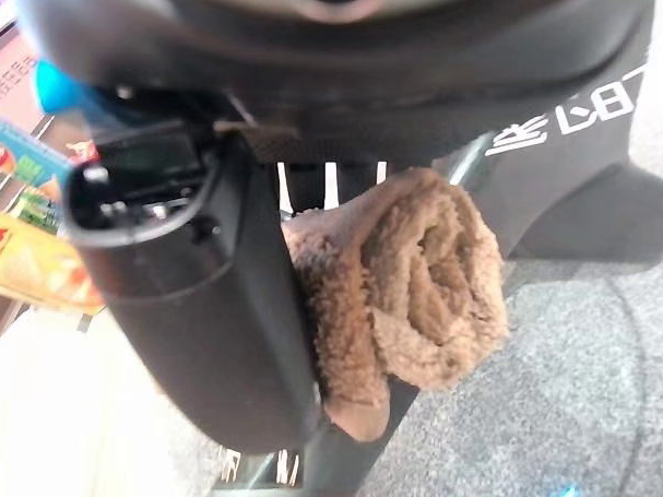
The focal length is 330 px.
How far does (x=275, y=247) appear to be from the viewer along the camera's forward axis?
0.222 feet

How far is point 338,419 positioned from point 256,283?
0.155ft

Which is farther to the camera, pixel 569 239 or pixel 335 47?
pixel 569 239

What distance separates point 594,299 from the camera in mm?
140

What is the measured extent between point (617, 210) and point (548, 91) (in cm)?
12.5

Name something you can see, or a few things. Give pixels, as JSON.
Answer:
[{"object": "roll", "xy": [413, 288]}]

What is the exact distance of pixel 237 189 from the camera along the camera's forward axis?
59 millimetres

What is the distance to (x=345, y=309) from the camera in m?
0.074

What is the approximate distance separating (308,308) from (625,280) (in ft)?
0.454

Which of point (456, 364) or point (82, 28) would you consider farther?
point (456, 364)

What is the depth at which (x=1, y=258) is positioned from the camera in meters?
0.322

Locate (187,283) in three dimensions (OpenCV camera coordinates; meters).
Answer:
(-0.024, 0.006, 0.055)

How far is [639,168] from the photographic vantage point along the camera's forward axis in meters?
0.142

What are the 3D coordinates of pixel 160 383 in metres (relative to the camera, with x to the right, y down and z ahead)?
(-0.037, 0.029, 0.070)

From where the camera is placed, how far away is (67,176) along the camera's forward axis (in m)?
0.054

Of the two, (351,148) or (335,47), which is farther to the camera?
(351,148)

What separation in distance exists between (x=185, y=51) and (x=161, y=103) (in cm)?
1.2

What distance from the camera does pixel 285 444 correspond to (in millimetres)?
87
